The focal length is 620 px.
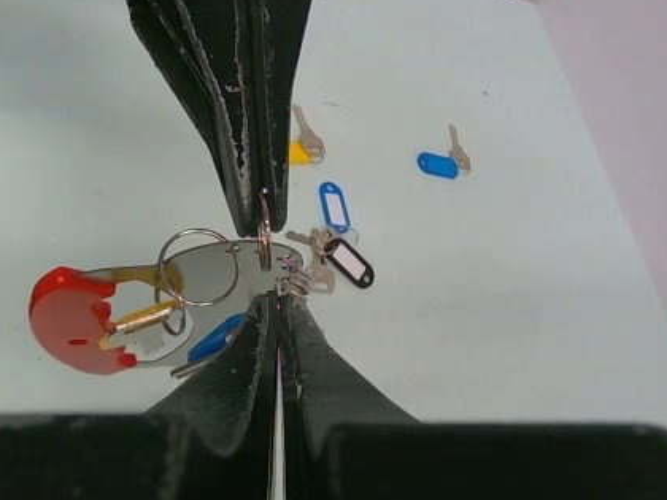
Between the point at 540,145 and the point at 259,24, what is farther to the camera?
the point at 540,145

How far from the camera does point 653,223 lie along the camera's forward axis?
27.92 inches

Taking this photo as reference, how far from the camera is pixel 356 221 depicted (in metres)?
0.522

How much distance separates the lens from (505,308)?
1.867 ft

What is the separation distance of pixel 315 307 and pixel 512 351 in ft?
0.636

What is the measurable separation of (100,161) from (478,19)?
521mm

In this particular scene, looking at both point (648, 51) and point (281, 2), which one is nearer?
point (281, 2)

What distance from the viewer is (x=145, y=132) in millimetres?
449

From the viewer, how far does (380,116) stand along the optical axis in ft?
1.938

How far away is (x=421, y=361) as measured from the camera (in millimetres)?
495

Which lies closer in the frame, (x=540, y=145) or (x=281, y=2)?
(x=281, y=2)

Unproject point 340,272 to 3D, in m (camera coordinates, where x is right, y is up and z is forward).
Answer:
(0.005, -0.017, 0.489)

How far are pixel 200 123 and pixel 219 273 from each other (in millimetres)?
44

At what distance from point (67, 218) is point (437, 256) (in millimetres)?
310

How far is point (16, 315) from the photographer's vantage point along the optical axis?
35.2cm

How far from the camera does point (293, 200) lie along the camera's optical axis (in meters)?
0.496

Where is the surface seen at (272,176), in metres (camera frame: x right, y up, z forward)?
(-0.016, 0.019, 0.163)
